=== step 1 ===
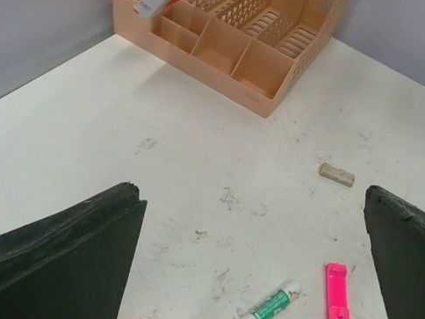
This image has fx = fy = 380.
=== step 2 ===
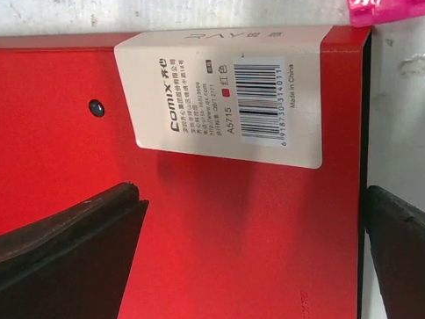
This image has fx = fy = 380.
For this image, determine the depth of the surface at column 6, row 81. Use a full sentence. Measured from the camera, the surface at column 6, row 81 is 18.8 centimeters away.
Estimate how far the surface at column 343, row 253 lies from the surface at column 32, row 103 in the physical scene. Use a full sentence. The real-world distance between the surface at column 32, row 103 and the surface at column 343, row 253 is approximately 15.2 centimeters.
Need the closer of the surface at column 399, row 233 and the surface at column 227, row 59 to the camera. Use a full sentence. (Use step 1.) Of the surface at column 399, row 233 and the surface at column 227, row 59, the lower depth value goes to the surface at column 399, row 233.
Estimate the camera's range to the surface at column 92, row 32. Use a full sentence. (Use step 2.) The surface at column 92, row 32 sits 17.9 centimeters from the camera.
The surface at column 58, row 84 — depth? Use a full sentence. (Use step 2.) In camera coordinates, the surface at column 58, row 84 has a depth of 16.9 centimeters.
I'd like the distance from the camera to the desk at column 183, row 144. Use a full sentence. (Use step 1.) The depth of the desk at column 183, row 144 is 58.0 centimeters.
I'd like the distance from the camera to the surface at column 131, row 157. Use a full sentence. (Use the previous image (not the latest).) The camera is separated from the surface at column 131, row 157 by 55.1 centimeters.
